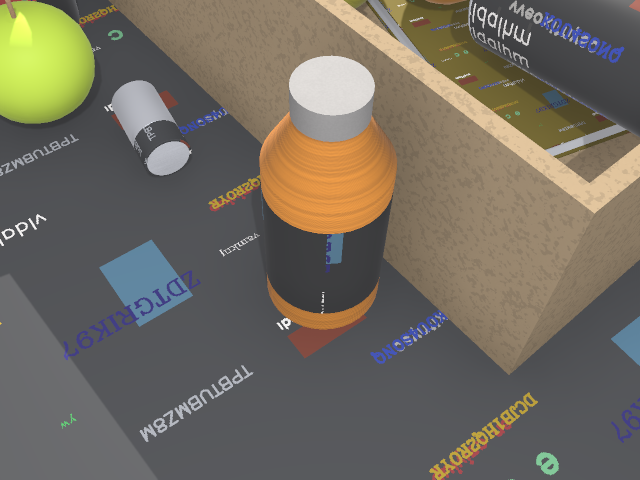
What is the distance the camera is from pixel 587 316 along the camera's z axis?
1.167 ft

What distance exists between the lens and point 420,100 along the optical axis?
0.918 feet

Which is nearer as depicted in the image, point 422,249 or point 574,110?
point 422,249

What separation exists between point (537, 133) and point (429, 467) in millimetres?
191

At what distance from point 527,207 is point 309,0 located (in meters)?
0.122

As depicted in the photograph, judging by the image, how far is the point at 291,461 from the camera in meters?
0.312

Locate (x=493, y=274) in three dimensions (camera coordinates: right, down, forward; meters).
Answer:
(0.071, 0.014, 0.304)

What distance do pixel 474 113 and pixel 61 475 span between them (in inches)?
8.60

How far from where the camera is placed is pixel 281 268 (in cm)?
32.0

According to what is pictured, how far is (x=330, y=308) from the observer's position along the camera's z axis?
1.092ft

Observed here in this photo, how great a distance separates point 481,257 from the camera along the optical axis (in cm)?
30.4

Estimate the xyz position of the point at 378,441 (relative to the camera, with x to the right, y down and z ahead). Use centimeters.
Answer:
(2.5, 8.6, 31.8)

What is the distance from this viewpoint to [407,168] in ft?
1.023

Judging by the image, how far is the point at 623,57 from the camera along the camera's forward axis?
0.345m

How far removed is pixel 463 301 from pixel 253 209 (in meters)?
0.121

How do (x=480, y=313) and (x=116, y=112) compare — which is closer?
(x=480, y=313)

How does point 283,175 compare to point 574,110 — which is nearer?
point 283,175
